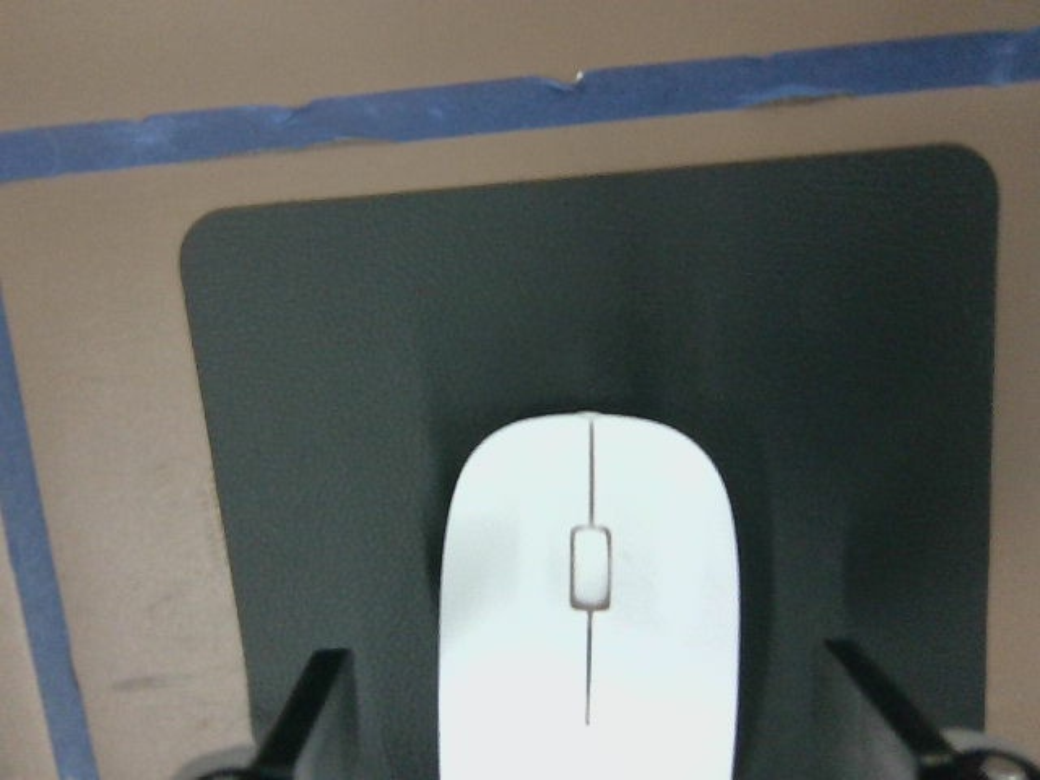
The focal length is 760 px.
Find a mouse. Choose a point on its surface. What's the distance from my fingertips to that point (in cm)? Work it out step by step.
Where the fingertips would meet: at (578, 662), depth ≈ 16.0 cm
Mouse: at (590, 649), depth ≈ 14.4 cm
Ahead = object depth − fingertip depth = 14.4 − 16.0 = -1.6 cm
Right of the fingertips ≈ 0.1 cm
Down from the fingertips ≈ -0.8 cm
Distance = √(ahead² + right² + down²) = √((-1.6)² + 0.1² + (-0.8)²) = 1.8 cm
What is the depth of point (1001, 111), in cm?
14.6
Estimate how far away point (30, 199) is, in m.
0.157
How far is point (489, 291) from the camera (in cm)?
15.6
